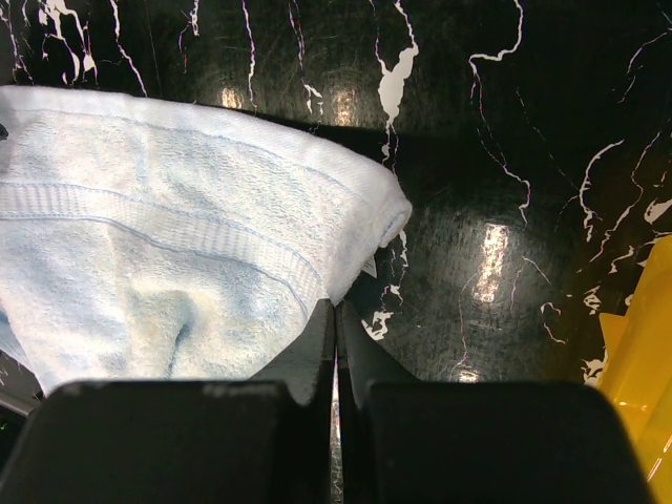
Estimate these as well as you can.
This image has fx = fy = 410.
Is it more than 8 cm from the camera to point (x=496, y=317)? Yes
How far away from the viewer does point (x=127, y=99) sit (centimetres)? ~21.9 cm
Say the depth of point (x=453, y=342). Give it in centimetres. ~21.2 cm
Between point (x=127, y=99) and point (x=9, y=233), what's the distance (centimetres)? ~13.8 cm
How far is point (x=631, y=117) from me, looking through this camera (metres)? ~0.142 m
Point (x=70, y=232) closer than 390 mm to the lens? Yes
